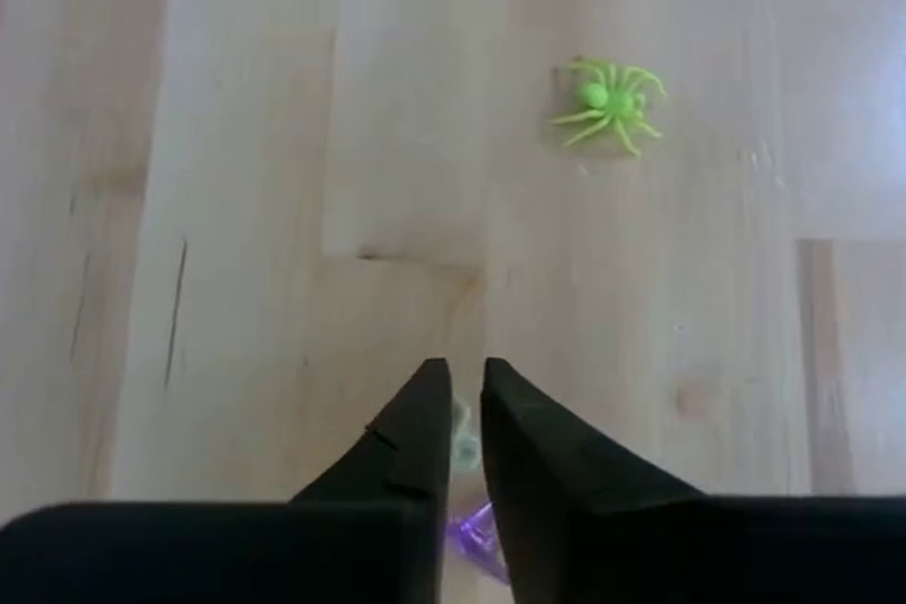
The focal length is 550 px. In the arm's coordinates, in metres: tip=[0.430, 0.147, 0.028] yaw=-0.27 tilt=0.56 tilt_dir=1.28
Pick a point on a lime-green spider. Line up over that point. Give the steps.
Lime-green spider: at (611, 101)
Spot straight below the gripper: (463, 395)
Offset right in the picture ≈ 0.043 m
Offset up in the picture ≈ 0.081 m
Picture right, in the arm's axes = (cos(yaw), sin(yaw)) = (cos(-0.27), sin(-0.27)) = (0.964, -0.267)
Picture up, in the arm's axes = (-sin(yaw), cos(yaw)) = (0.267, 0.964)
Move = offset right × picture right + offset up × picture up = 0.043 × (0.964, -0.267) + 0.081 × (0.267, 0.964) = (0.063, 0.067) m
Goal = tip + move = (0.430, 0.147) + (0.063, 0.067) = (0.493, 0.214) m
Distance to move = √(0.063² + 0.067²) = 0.092 m
Lined up to begin with (within 0.02 m)? 0.092 ≥ 0.02, so no
